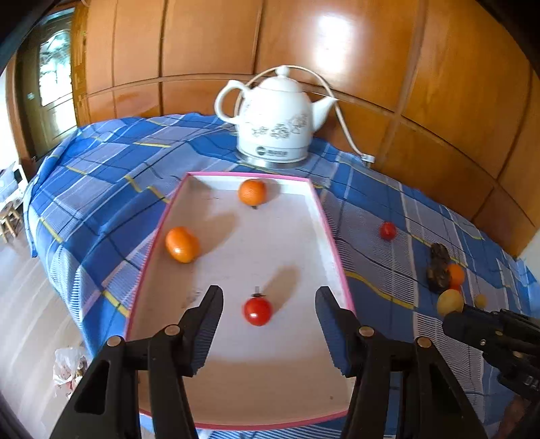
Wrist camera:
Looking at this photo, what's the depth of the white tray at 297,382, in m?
Approx. 0.140 m

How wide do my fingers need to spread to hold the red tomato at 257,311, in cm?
Approx. 2.5 cm

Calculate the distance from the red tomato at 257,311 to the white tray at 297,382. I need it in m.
Approx. 0.071 m

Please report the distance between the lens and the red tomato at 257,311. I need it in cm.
Approx. 16.0 cm

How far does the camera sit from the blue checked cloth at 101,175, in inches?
Approx. 12.8 in

